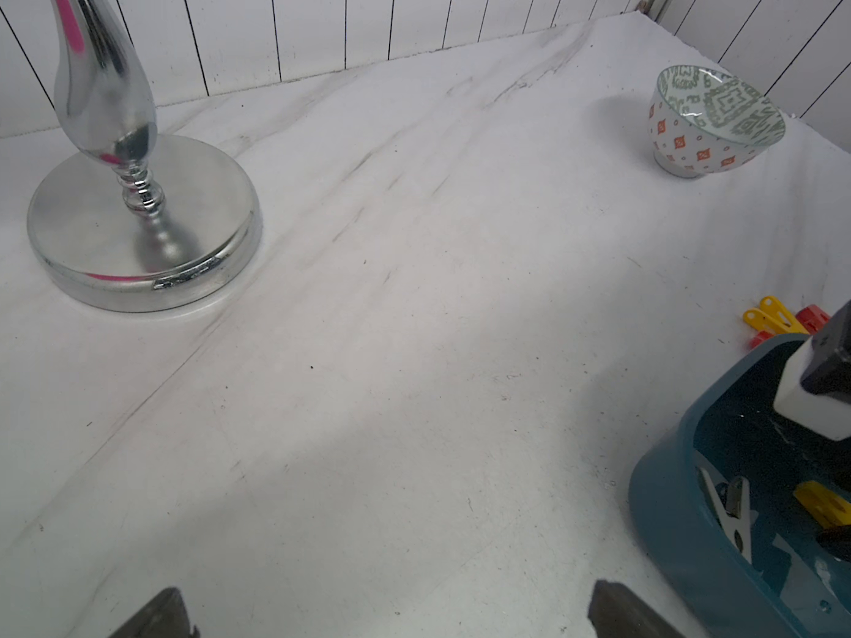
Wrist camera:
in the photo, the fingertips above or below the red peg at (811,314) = below
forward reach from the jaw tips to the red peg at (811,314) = 0.239 metres
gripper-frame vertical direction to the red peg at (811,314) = down
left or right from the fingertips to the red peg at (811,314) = right
